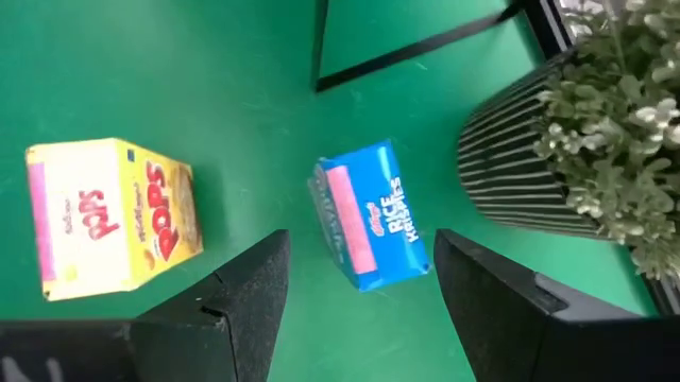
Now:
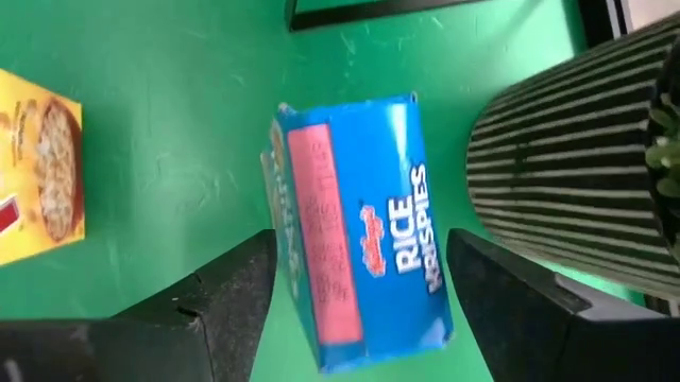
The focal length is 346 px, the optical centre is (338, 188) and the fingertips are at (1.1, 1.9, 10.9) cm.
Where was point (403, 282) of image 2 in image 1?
[394, 237]
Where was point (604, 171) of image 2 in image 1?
[532, 160]
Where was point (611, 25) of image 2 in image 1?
[557, 42]
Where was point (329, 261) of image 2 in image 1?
[354, 231]
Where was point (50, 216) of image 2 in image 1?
[188, 237]
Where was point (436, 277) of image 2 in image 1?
[413, 235]
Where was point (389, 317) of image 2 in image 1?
[392, 258]
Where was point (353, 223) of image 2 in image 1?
[364, 211]
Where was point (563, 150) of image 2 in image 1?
[508, 149]
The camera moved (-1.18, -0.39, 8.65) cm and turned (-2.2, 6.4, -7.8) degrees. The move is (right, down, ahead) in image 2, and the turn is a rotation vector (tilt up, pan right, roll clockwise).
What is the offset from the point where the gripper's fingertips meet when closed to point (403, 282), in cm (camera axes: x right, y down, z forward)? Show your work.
In image 1: (394, 237)
Lens distortion: small
Without the rotation = (394, 237) rotated by (2.2, -6.4, 7.8) degrees = (349, 228)
Parallax in x = 349 − 403 = -54 px
Pixels from centre = 349 − 338 = 11 px
Depth = (focal length × move right − pixels from centre × move ahead) / parallax = (346 × (-1.18) − 11 × 8.65) / (-54) = (-408.28 − 95.15) / (-54) = -503.43 / (-54) = 9.3 cm
Right of the camera = (x − centre x) × depth / focal length = (403 − 338) × 9.3 / 346 = 1.7 cm
Down from the camera = (y − centre y) × depth / focal length = (282 − 188) × 9.3 / 346 = 2.5 cm
From the fingertips = (right, down, depth) − fingertips = (1.7, 2.5, 9.3) − (1.1, 1.9, 10.9) = (0.6, 0.6, -1.6) cm
If I closed now, would that point be between the fingertips? yes
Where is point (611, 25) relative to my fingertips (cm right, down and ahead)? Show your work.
In image 1: (557, 42)
Lens distortion: small
Without the rotation = (557, 42) rotated by (2.2, -6.4, 7.8) degrees = (526, 63)
Parallax in x = 526 − 611 = -85 px
Pixels from centre = 526 − 338 = 188 px
Depth = (focal length × move right − pixels from centre × move ahead) / parallax = (346 × (-1.18) − 188 × 8.65) / (-85) = (-408.28 − 1626.2) / (-85) = -2034.48 / (-85) = 23.9 cm
Right of the camera ≈ 19.2 cm
Down from the camera ≈ -11.4 cm
From the fingertips = (right, down, depth) − fingertips = (19.2, -11.4, 23.9) − (1.1, 1.9, 10.9) = (18.1, -13.3, 13.0) cm
If I closed now, would that point be between the fingertips? no
